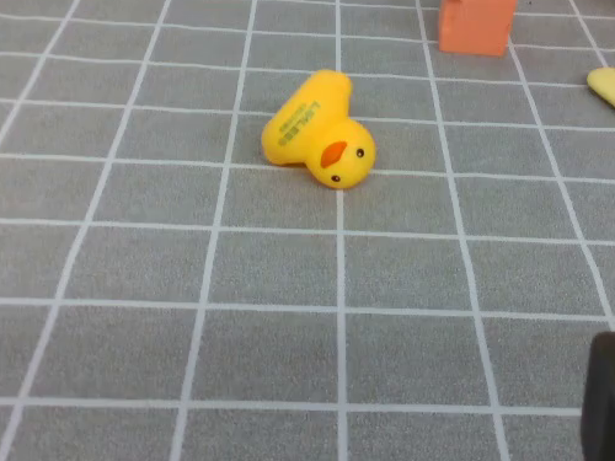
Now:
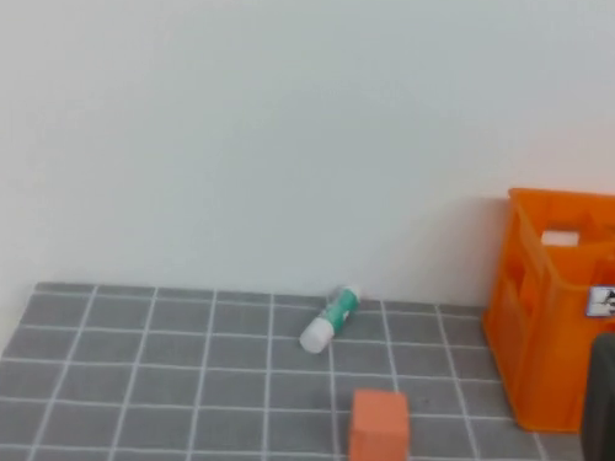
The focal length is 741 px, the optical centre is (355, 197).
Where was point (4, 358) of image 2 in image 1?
out of view
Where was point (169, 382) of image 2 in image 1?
out of view
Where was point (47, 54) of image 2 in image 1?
out of view
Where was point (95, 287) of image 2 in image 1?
out of view
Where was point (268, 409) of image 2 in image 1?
[340, 4]
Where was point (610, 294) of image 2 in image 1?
out of view
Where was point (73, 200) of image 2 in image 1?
out of view
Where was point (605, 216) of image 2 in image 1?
out of view
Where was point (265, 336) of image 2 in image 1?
out of view
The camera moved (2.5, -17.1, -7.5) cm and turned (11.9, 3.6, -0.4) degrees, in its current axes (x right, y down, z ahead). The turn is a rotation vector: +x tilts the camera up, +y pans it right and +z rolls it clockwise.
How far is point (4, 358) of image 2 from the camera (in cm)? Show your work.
Match in image 1: out of view, so can't triangulate
Depth ≈ 53.8 cm
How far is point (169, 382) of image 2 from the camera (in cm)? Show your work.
Match in image 1: out of view, so can't triangulate
Depth ≈ 53.5 cm
